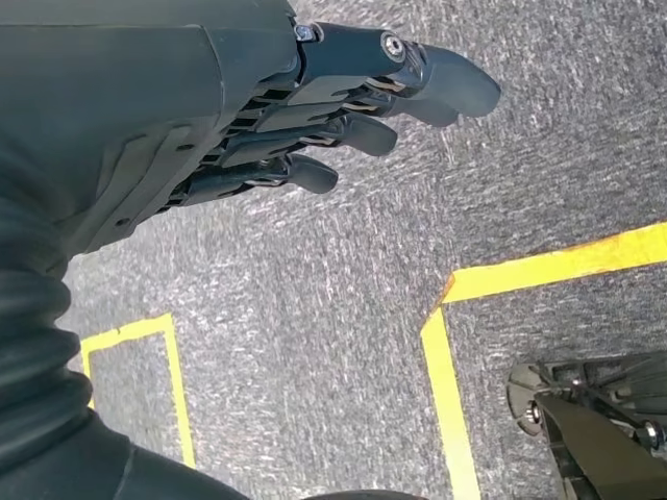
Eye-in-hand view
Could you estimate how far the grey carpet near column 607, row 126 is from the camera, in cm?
The camera is 35.6cm from the grey carpet near column 607, row 126.
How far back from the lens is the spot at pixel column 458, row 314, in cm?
Close to 45.8cm.
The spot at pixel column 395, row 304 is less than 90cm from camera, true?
yes
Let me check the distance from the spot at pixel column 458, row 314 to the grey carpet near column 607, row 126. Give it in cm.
~22.0cm
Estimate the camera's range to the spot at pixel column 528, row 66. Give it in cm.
That's 39.6cm.
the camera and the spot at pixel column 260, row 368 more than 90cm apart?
no
